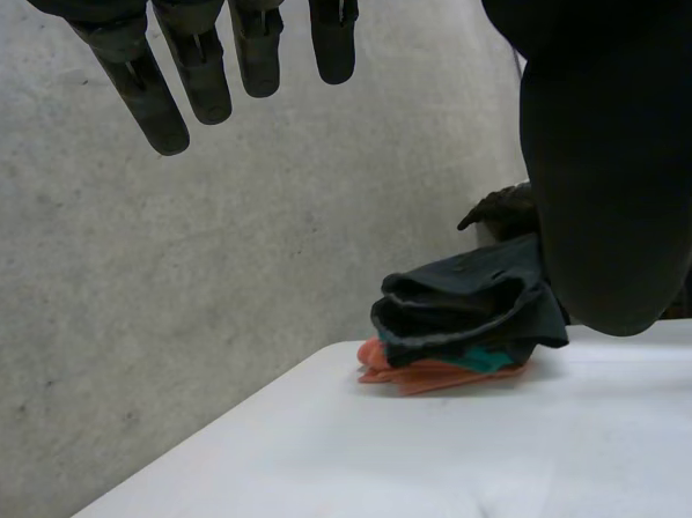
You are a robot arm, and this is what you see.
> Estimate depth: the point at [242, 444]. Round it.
Roughly 63 cm
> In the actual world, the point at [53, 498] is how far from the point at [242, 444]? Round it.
Roughly 23 cm
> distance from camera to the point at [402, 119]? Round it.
Roughly 140 cm
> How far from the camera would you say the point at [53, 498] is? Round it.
Roughly 56 cm
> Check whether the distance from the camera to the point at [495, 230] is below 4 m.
Yes
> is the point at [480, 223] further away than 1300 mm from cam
Yes
